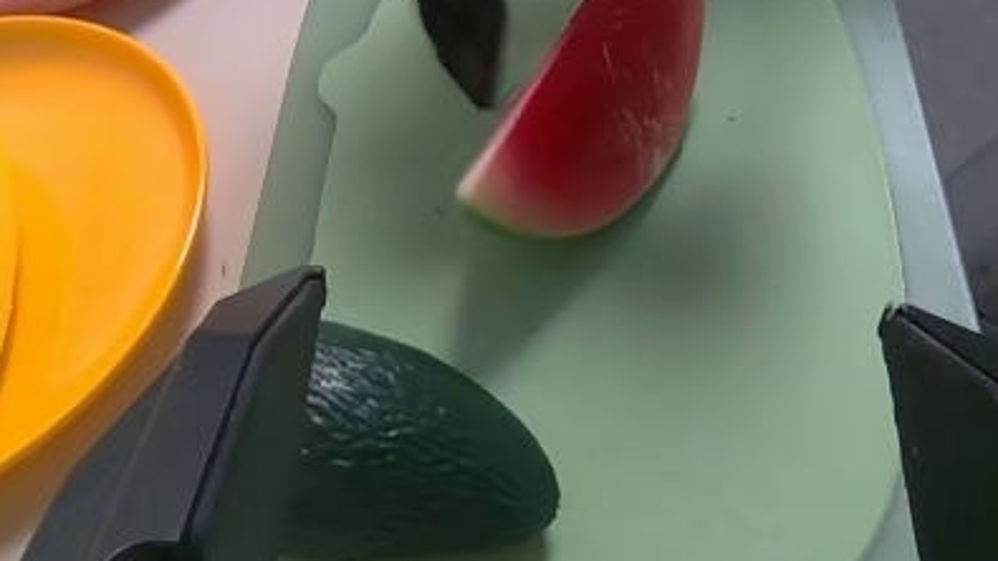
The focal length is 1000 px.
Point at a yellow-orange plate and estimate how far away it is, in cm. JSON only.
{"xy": [97, 120], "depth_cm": 35.3}
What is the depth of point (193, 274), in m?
0.318
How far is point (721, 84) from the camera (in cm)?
33.2
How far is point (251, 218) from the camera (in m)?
0.328
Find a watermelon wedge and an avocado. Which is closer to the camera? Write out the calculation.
Watermelon wedge: at (589, 132), depth ≈ 25.7 cm
Avocado: at (415, 466), depth ≈ 21.9 cm
Compare the depths: 21.9 < 25.7
Closer: avocado
